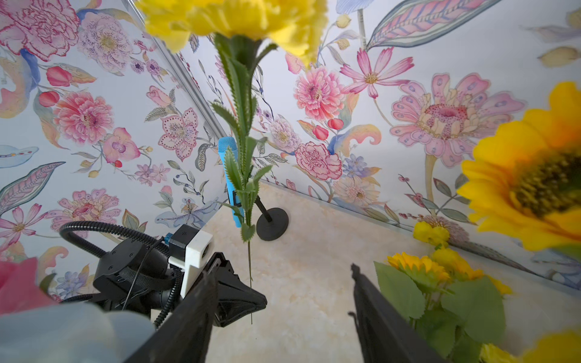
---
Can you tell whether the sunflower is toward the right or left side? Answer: right
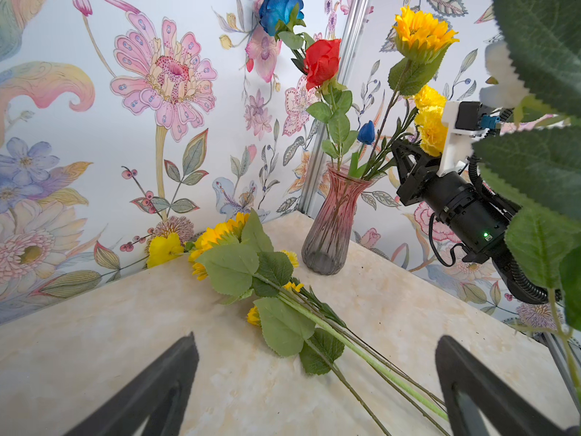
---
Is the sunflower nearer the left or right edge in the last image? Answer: right
